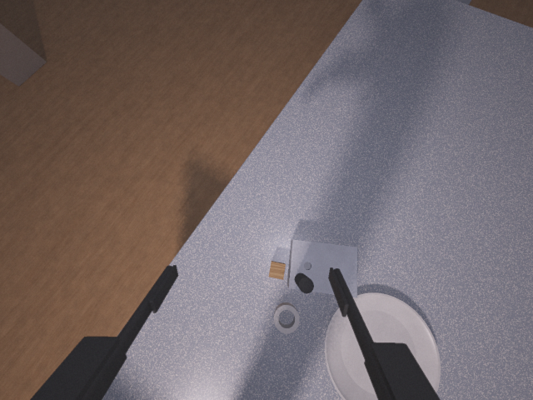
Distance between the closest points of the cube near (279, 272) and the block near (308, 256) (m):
0.009
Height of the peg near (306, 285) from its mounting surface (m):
0.060
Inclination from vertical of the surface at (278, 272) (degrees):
90
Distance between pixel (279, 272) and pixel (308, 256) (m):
0.067
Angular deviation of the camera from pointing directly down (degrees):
15
